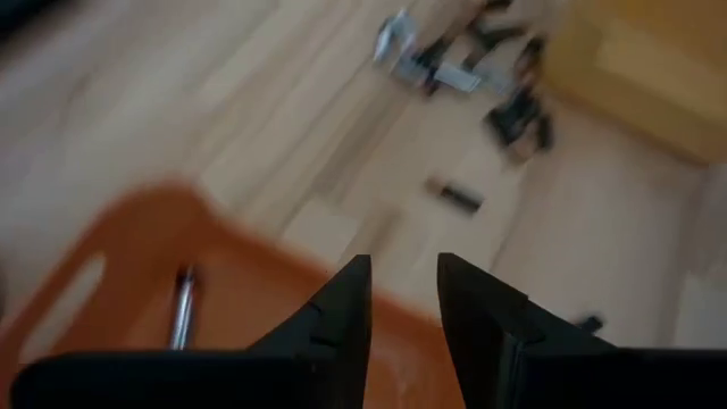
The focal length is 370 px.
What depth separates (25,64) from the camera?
0.868 feet

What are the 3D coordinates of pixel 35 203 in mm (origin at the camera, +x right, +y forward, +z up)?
(-210, 232, 3)

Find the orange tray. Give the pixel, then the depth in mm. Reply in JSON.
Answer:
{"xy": [135, 273], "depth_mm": 192}

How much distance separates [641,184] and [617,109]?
66 mm

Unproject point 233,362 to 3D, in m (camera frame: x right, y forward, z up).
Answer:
(-0.013, 0.035, -0.015)

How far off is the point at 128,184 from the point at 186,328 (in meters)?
0.11

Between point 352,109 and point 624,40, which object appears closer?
point 352,109

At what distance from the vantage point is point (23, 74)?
0.858 ft

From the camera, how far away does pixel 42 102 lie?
0.840ft

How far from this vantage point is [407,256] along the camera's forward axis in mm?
254

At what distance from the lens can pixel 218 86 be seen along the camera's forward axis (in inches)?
11.06

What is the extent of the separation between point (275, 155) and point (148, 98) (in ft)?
0.34

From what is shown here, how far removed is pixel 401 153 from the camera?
0.926 ft

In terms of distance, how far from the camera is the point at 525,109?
0.30 meters

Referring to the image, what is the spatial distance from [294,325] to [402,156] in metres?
0.23

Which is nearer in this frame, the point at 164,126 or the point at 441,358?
the point at 441,358

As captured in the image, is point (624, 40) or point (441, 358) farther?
point (624, 40)

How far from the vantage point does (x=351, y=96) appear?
0.967 feet

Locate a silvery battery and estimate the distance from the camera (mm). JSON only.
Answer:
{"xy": [180, 307], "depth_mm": 208}
